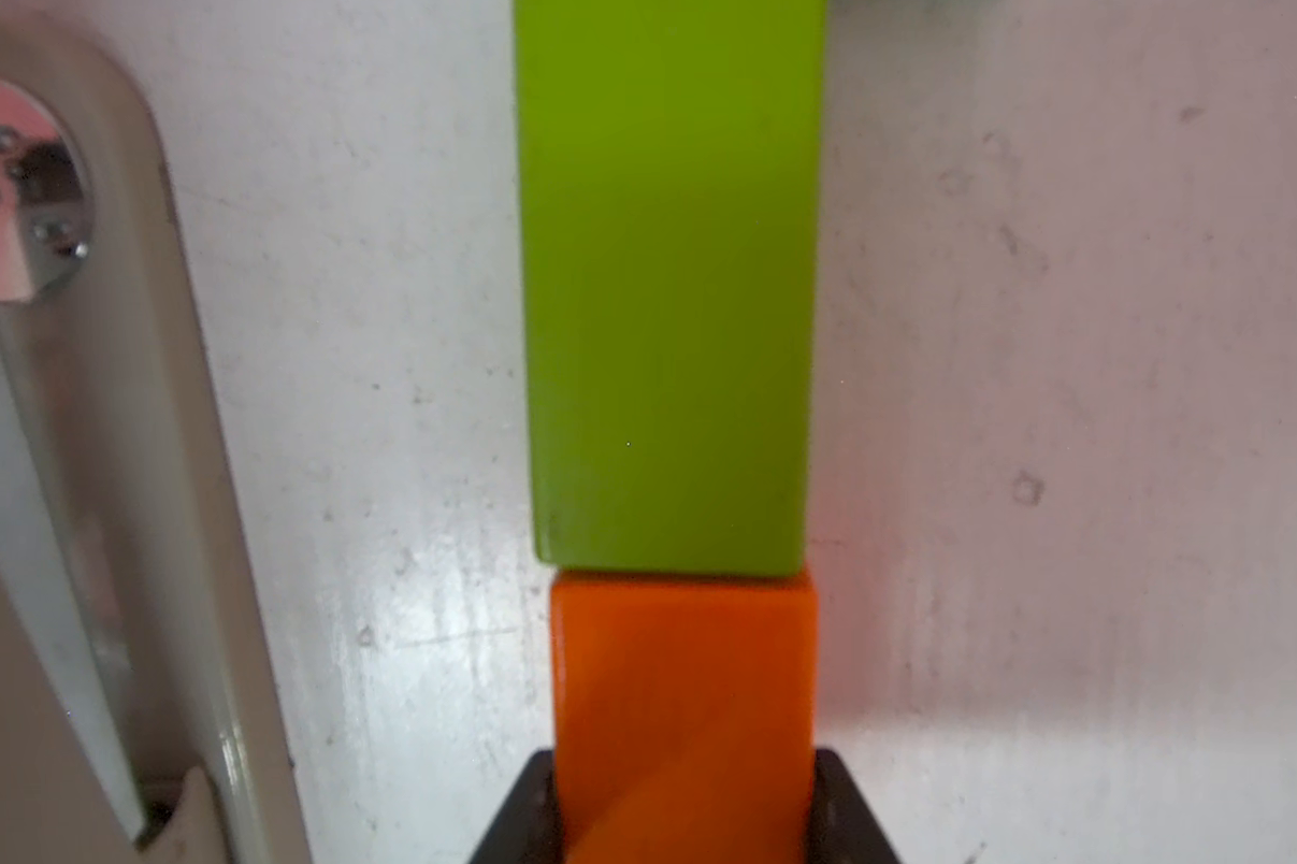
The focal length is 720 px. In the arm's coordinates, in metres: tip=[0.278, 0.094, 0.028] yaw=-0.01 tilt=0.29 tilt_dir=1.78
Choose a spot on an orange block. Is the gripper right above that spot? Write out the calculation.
Orange block: at (685, 662)
Where the gripper would land: (701, 790)
Offset right in the image ≈ -0.001 m
Offset up in the image ≈ 0.024 m
Image right, in the arm's axes = (cos(yaw), sin(yaw)) = (cos(-0.01), sin(-0.01)) = (1.000, -0.010)
Image up, in the arm's axes = (-sin(yaw), cos(yaw)) = (0.010, 1.000)
Move = offset right × image right + offset up × image up = -0.001 × (1.000, -0.010) + 0.024 × (0.010, 1.000) = (-0.001, 0.024) m
New position = tip + move = (0.278, 0.094) + (-0.001, 0.024) = (0.277, 0.118) m
Distance to move = √((-0.001)² + 0.024²) = 0.024 m
Lined up (within 0.02 m)? 0.024 ≥ 0.02, so no
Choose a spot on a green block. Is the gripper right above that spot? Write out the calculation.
Green block: at (667, 238)
Where the gripper would land: (701, 790)
Offset right in the image ≈ -0.004 m
Offset up in the image ≈ 0.067 m
Image right, in the arm's axes = (cos(yaw), sin(yaw)) = (cos(-0.01), sin(-0.01)) = (1.000, -0.010)
Image up, in the arm's axes = (-sin(yaw), cos(yaw)) = (0.010, 1.000)
Move = offset right × image right + offset up × image up = -0.004 × (1.000, -0.010) + 0.067 × (0.010, 1.000) = (-0.003, 0.067) m
New position = tip + move = (0.278, 0.094) + (-0.003, 0.067) = (0.275, 0.161) m
Distance to move = √((-0.003)² + 0.067²) = 0.067 m
Lined up (within 0.02 m)? 0.067 ≥ 0.02, so no
